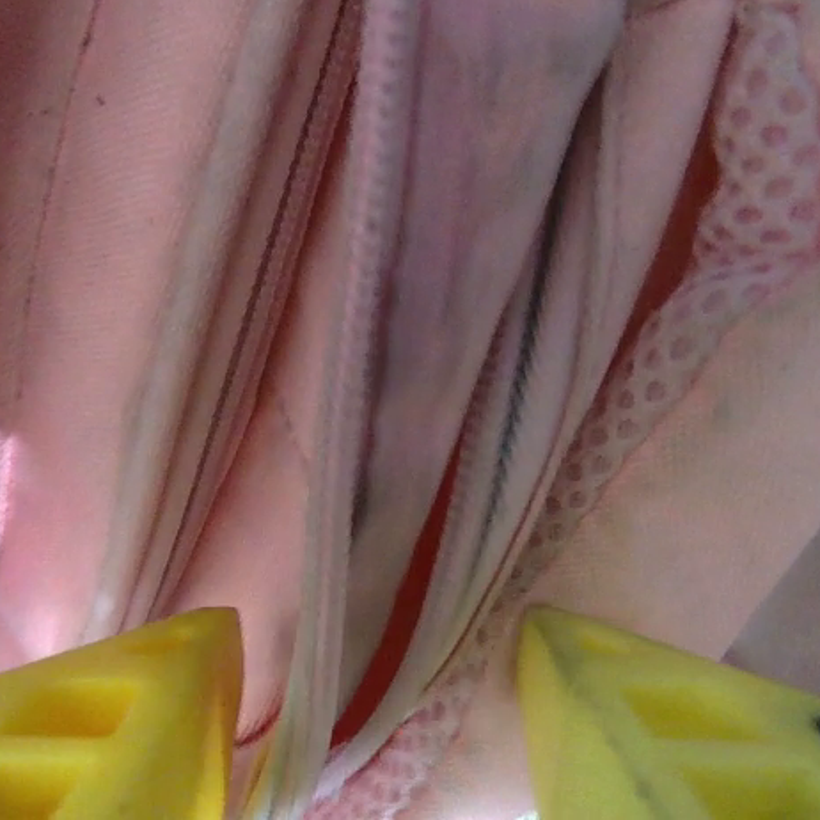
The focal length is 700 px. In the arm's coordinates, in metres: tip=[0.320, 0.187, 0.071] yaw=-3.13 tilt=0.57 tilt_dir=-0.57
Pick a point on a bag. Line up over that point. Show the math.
Bag: at (180, 318)
Going straight down, the gripper lands at: (381, 643)
Offset right in the picture ≈ -0.018 m
Offset up in the picture ≈ 0.044 m
Picture right, in the arm's axes = (cos(yaw), sin(yaw)) = (cos(-3.13), sin(-3.13)) = (-1.000, -0.012)
Picture up, in the arm's axes = (-sin(yaw), cos(yaw)) = (0.012, -1.000)
Move = offset right · picture right + offset up · picture up = -0.018 · (-1.000, -0.012) + 0.044 · (0.012, -1.000) = (0.019, -0.044) m
Target = tip + move = (0.320, 0.187) + (0.019, -0.044) = (0.339, 0.143) m
Distance to move = √(0.019² + (-0.044)²) = 0.048 m
Lined up before moving (within 0.02 m)? 0.048 ≥ 0.02, so no
